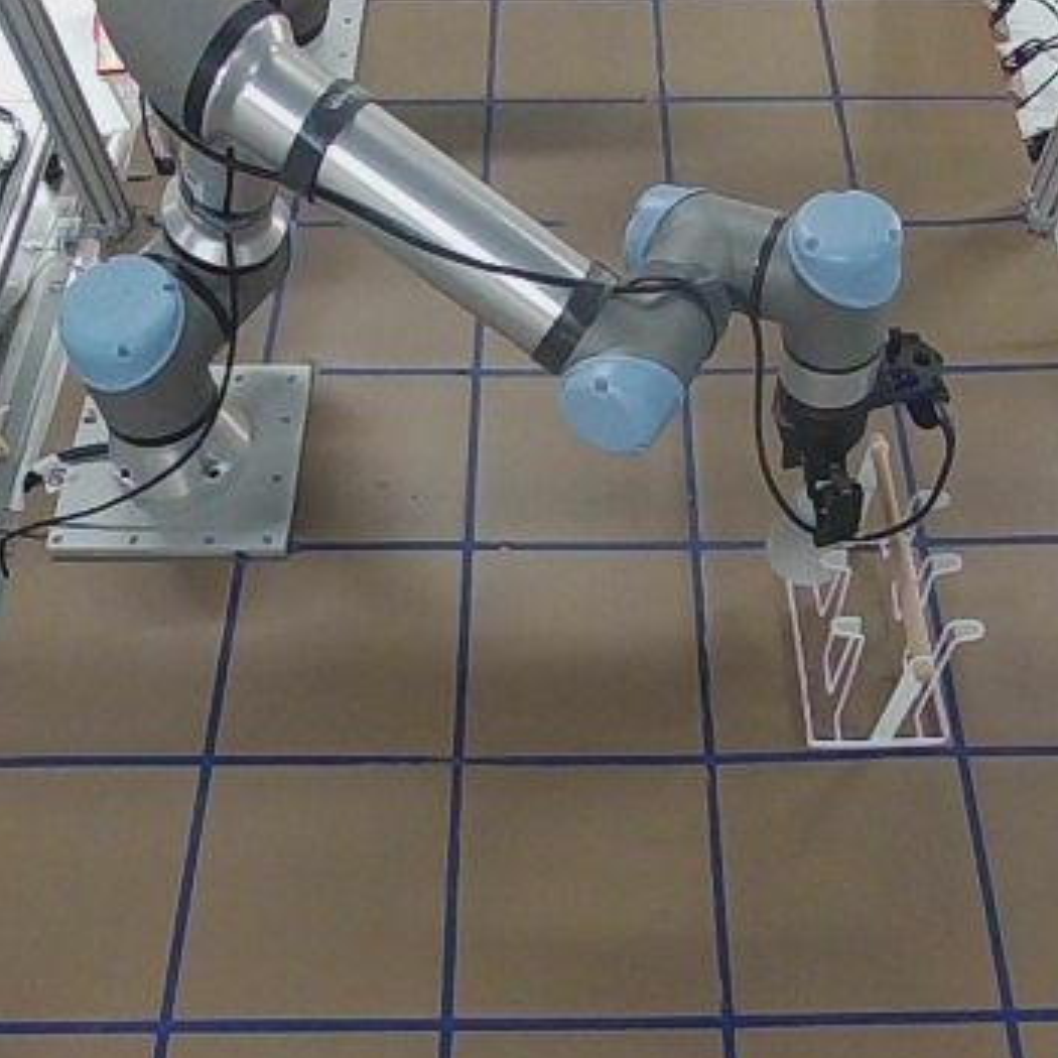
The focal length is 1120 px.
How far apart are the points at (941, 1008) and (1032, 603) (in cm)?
42.4
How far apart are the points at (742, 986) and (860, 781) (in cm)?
22.3
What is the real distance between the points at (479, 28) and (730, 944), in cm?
133.2
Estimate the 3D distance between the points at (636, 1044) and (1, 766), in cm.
64.6
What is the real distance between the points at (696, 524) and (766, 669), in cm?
18.0
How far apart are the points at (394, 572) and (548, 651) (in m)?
0.19
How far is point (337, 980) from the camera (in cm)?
96.2
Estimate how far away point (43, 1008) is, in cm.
95.2
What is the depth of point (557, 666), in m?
1.11
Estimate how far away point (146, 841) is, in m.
1.03
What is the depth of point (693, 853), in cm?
101.4
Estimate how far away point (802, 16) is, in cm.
162.9
